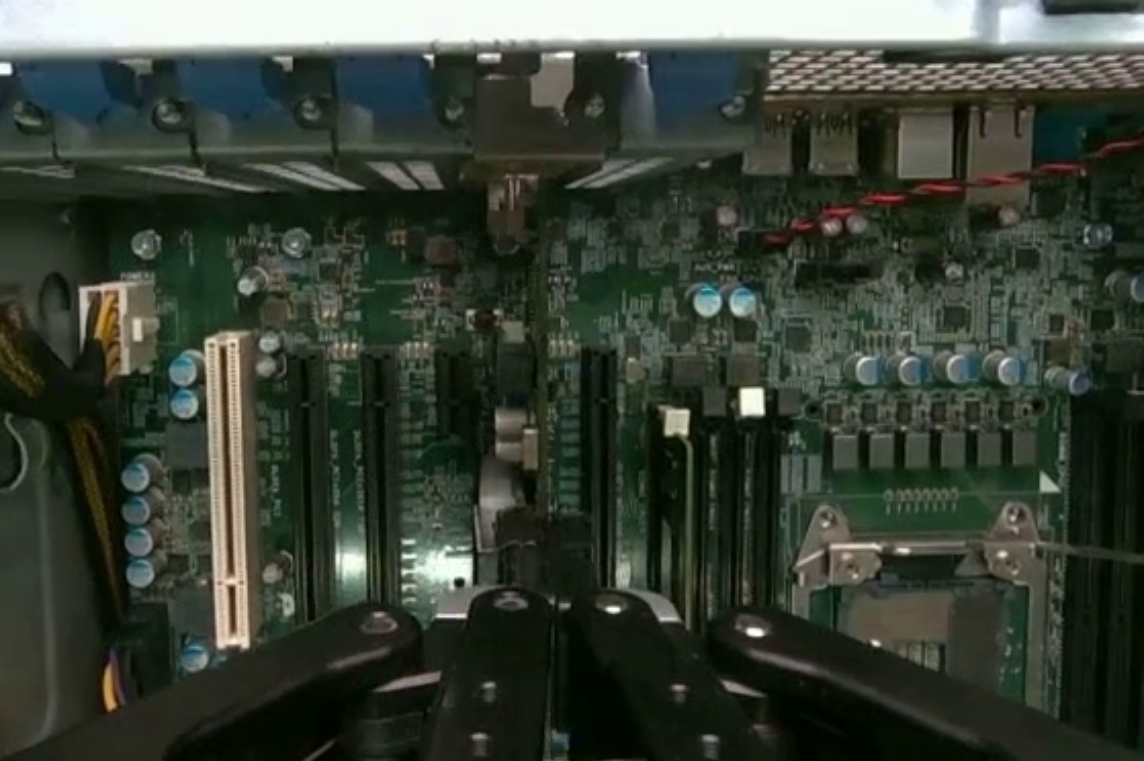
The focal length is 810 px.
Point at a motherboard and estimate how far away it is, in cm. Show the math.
Pixel: (674, 389)
Edge pixels: (120, 401), (1070, 440)
Size in pixels = sqrt((1070 - 120)^2 + (440 - 401)^2) = 951 px
True size: about 27.4 cm
Depth = focal length * true size / size in pixels = 810 * 27.4 / 951 = 23.3 cm
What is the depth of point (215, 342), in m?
0.21
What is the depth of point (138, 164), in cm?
12.7
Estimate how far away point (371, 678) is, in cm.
9.2
